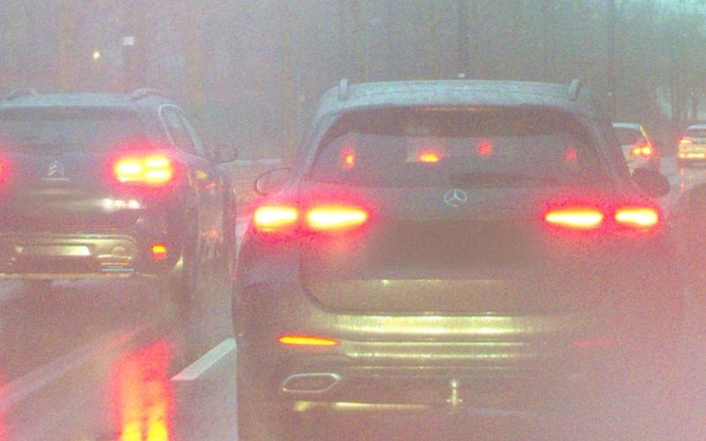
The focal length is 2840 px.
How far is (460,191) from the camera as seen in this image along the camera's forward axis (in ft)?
35.7

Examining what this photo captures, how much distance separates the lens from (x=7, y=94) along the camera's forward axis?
67.9ft

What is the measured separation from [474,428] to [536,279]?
0.61 meters

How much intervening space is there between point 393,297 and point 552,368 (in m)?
0.66

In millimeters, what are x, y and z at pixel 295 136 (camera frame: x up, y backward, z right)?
(321, -10916, -220)

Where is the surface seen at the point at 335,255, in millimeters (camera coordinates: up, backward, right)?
(-136, -10968, -68)

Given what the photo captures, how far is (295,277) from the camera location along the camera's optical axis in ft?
35.8

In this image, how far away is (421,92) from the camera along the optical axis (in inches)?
428

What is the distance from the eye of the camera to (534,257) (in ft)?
35.5

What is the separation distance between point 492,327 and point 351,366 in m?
0.56

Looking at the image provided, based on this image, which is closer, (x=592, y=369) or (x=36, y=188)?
(x=592, y=369)

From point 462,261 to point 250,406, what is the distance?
0.98 metres

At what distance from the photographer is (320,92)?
10873mm

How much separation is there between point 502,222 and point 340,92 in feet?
2.60

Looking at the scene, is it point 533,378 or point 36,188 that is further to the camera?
point 36,188

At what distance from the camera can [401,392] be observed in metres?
10.9

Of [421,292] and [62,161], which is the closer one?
[421,292]

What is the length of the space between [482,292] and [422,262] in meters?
0.26

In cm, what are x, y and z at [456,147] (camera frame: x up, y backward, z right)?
(28, -1090, 40)

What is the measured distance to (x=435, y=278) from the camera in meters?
10.9

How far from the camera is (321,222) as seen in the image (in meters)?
10.9
